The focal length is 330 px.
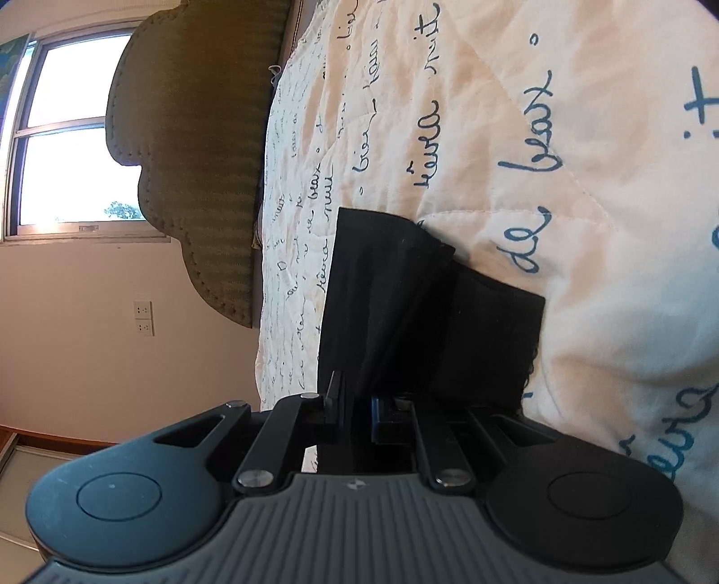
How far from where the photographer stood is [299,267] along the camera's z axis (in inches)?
12.98

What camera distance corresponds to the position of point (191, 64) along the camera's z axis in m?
1.05

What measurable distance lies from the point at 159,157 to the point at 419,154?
1.44m

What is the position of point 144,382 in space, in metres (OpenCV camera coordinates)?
(-1.092, 0.401, 1.418)

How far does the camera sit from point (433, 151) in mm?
119

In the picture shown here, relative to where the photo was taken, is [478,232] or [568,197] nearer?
[568,197]

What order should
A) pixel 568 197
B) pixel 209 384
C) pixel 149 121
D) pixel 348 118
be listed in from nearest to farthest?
pixel 568 197, pixel 348 118, pixel 149 121, pixel 209 384

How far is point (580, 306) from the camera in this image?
7.0 cm

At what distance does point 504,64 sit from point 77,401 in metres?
2.09

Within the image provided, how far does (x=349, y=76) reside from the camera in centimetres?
20.0

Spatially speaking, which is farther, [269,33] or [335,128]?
[269,33]

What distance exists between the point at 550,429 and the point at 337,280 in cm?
12.7

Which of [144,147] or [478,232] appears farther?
[144,147]

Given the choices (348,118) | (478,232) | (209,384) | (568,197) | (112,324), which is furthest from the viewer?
(209,384)

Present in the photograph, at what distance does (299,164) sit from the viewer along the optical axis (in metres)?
0.34

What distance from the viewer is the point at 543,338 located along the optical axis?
81 mm

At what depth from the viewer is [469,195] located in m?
0.10

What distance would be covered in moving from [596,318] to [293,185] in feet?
1.20

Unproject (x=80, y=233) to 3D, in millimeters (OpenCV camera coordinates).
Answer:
(-1295, -325, 1135)

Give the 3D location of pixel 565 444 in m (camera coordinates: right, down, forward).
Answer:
(0.049, 0.033, 0.063)

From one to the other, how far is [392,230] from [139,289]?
155.7 cm

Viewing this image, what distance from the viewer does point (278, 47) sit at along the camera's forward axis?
3.770 ft

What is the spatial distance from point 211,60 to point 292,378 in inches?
57.23
